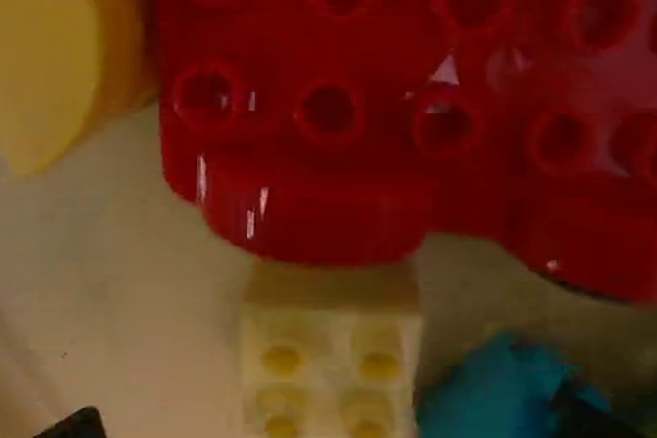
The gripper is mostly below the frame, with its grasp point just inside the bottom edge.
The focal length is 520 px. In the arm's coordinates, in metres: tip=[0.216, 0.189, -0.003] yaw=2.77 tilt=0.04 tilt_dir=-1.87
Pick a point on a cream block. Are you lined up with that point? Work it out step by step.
Cream block: pixel (329, 378)
Going straight down, the gripper lands at: (330, 418)
Error right in the image ≈ 0.000 m
Error up in the image ≈ 0.009 m
Image right, in the arm's axes = (cos(yaw), sin(yaw)) = (cos(2.77), sin(2.77)) = (-0.932, 0.363)
Image up, in the arm's axes = (-sin(yaw), cos(yaw)) = (-0.363, -0.932)
Move = error right * image right + error up * image up = 0.000 * (-0.932, 0.363) + 0.009 * (-0.363, -0.932) = (-0.003, -0.008) m
Target = tip + move = (0.216, 0.189) + (-0.003, -0.008) = (0.213, 0.181) m
Distance to move = sqrt((-0.003)^2 + (-0.008)^2) = 0.009 m
Lined up (within 0.02 m)? 0.009 < 0.02, so yes
